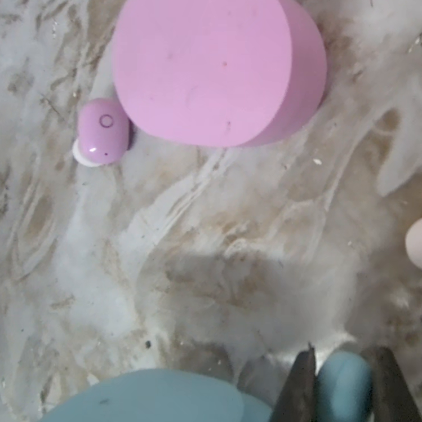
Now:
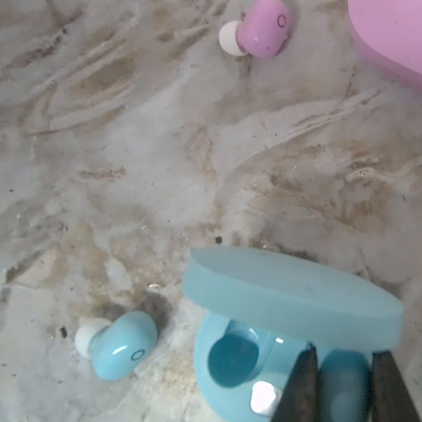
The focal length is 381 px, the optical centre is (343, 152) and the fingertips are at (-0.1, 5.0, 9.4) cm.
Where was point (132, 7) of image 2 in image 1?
[34, 147]
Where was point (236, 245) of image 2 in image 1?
[162, 347]
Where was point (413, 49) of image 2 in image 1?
[179, 122]
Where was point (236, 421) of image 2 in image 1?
out of view
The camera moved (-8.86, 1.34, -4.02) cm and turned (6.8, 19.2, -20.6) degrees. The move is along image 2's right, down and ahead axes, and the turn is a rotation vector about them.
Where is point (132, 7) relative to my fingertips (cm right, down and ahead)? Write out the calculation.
Same point in image 1: (34, 147)
Lens distortion: small
With the camera's turn undone = (34, 147) rotated by (-6.8, -19.2, 20.6) degrees = (-232, 14)
Disparity in x = -232 - 132 = -364 px
Pixels from centre = -232 - 343 = -575 px
Depth = (focal length * move right - pixels from centre * move ahead) / disparity = (381 * (-8.86) - (-575) * (-4.02)) / (-364) = (-3375.66 - 2311.5) / (-364) = -5687.16 / (-364) = 15.6 cm
Right of the camera: about -8.7 cm
Down from the camera: about -5.6 cm
From the fingertips = (right, down, depth) - fingertips = (-8.7, -5.6, 15.6) - (-0.1, 5.0, 9.4) = (-8.6, -10.6, 6.2) cm
Is that point where the fingertips would close? no
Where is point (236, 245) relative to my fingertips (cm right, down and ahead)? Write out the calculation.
Same point in image 1: (162, 347)
Lens distortion: small
With the camera's turn undone = (162, 347) rotated by (-6.8, -19.2, 20.6) degrees = (-156, 345)
Disparity in x = -156 - 236 = -392 px
Pixels from centre = -156 - 343 = -499 px
Depth = (focal length * move right - pixels from centre * move ahead) / disparity = (381 * (-8.86) - (-499) * (-4.02)) / (-392) = (-3375.66 - 2005.98) / (-392) = -5381.64 / (-392) = 13.7 cm
Right of the camera: about -3.9 cm
Down from the camera: about 3.2 cm
From the fingertips = (right, down, depth) - fingertips = (-3.9, 3.2, 13.7) - (-0.1, 5.0, 9.4) = (-3.8, -1.8, 4.3) cm
Is that point where the fingertips would close? no
